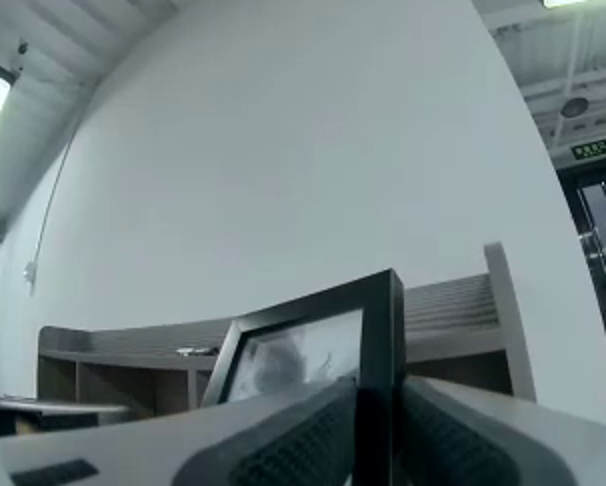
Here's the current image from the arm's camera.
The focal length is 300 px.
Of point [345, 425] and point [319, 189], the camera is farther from point [319, 189].
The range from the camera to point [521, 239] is 241 millimeters.
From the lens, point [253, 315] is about 175 millimeters away.
